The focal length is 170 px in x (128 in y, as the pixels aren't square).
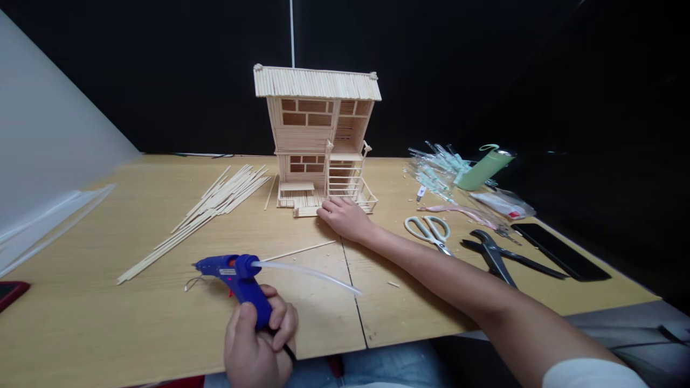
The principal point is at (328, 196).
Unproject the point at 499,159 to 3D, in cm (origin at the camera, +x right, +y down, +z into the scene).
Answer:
(47.1, -13.4, 47.0)

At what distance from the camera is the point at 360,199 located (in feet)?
1.550

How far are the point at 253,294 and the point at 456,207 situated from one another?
54.6 cm

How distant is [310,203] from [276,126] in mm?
238

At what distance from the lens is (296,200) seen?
1.473 feet

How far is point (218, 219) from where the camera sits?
380mm

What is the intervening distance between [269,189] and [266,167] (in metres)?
0.149

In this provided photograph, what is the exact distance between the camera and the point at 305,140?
0.356 metres

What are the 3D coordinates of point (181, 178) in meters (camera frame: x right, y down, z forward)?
(-0.448, -0.073, 0.515)

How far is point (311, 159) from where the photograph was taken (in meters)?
0.411

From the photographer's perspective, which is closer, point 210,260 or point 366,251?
point 210,260

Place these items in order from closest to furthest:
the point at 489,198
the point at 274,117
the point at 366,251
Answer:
the point at 274,117 → the point at 366,251 → the point at 489,198

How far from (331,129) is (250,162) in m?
0.379

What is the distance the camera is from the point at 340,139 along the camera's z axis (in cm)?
45.8

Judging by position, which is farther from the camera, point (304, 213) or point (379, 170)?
point (379, 170)

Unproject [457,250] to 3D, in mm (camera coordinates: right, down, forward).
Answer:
(273, 154, 364)

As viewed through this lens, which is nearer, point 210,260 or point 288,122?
point 210,260

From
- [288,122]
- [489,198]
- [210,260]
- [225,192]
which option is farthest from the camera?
[489,198]

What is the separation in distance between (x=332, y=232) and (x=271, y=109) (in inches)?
13.02

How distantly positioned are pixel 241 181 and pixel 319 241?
13.07 inches

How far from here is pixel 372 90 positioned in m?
0.301

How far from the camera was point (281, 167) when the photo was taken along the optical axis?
16.36 inches

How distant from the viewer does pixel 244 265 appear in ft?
0.620
